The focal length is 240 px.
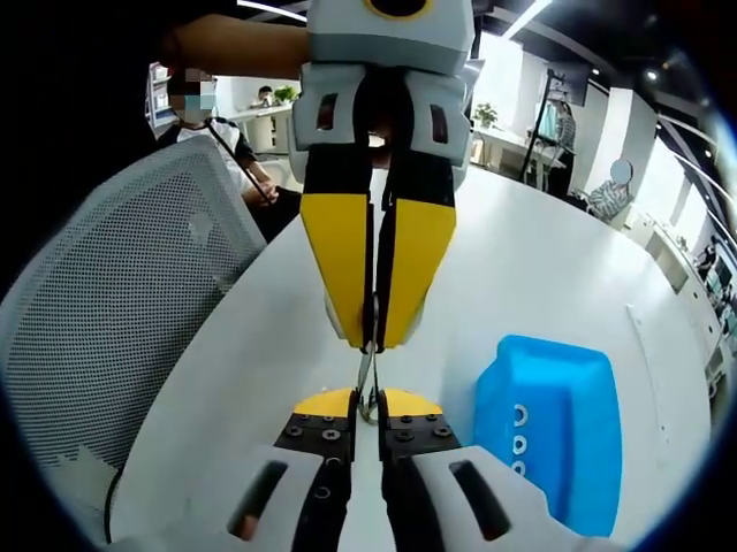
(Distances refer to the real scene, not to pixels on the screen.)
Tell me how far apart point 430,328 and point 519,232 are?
10.88 inches

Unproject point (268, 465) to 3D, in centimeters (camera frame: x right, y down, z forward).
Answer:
(-2.7, 4.9, 4.7)

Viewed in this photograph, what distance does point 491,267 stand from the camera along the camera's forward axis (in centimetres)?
27.3

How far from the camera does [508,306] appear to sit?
0.229 meters

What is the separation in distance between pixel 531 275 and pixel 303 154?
1.010 feet

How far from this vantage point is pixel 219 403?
0.453ft

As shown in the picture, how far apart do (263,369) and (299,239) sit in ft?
0.548

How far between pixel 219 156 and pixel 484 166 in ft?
10.767

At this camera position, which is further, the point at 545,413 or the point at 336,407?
the point at 545,413

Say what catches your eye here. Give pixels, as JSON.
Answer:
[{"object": "grey mesh chair", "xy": [115, 288]}]

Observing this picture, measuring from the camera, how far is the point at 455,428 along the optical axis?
14.2cm

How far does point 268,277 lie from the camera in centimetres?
23.4

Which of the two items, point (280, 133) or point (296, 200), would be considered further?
point (280, 133)

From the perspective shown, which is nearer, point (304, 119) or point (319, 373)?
point (304, 119)

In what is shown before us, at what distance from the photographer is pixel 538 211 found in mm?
439

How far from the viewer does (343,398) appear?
0.098 meters

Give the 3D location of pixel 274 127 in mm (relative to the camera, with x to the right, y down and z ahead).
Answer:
(-1376, -2240, 2813)

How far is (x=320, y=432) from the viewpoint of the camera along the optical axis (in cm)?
6.9
